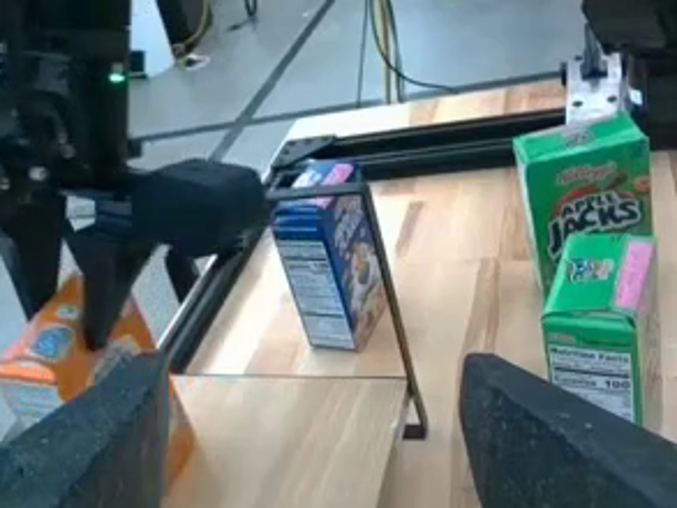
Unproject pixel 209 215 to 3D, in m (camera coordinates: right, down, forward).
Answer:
(-0.054, -0.016, 0.308)

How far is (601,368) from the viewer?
360 millimetres

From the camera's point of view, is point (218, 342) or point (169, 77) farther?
point (169, 77)

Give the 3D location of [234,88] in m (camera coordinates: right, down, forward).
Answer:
(-0.537, -0.841, 3.773)

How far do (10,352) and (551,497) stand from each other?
1.055 feet

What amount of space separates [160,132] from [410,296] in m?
3.137

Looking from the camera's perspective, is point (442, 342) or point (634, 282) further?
point (442, 342)

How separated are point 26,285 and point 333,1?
4550 millimetres

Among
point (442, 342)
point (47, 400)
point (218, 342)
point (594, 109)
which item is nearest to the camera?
point (47, 400)

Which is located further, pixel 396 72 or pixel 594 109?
pixel 396 72

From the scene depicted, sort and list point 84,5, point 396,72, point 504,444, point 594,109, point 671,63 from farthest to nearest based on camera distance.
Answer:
point 396,72 > point 594,109 > point 671,63 > point 84,5 > point 504,444

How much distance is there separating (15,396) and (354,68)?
10.960ft

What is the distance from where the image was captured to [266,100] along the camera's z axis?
352.0 centimetres

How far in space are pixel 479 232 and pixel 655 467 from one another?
582 millimetres

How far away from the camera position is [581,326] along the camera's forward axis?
35.2cm

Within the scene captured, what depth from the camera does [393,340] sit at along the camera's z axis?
55.5cm

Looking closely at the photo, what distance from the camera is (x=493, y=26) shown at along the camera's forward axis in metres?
3.538

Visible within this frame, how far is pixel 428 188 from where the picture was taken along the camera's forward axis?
28.66 inches

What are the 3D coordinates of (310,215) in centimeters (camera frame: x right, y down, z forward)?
(-2.0, -2.5, 49.7)

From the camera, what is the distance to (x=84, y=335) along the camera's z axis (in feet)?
1.175

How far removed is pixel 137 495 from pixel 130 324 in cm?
31.7

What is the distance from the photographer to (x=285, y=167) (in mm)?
811

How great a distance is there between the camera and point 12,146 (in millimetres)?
284
